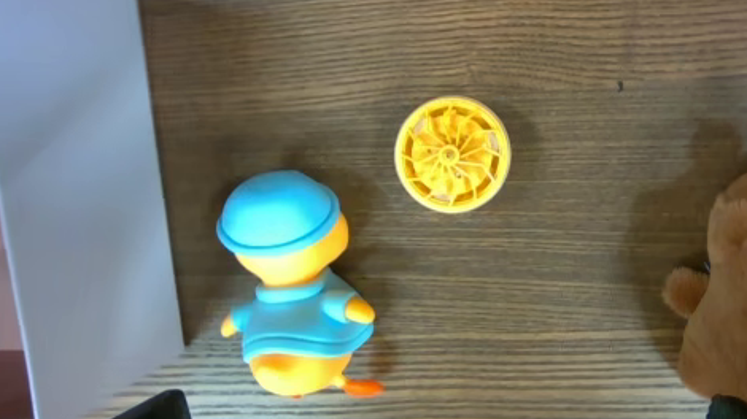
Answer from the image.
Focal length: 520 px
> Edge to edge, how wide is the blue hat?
Best guess: 2 inches.
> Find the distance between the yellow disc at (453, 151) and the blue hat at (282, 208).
3 inches
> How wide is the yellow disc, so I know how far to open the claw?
2 inches wide.
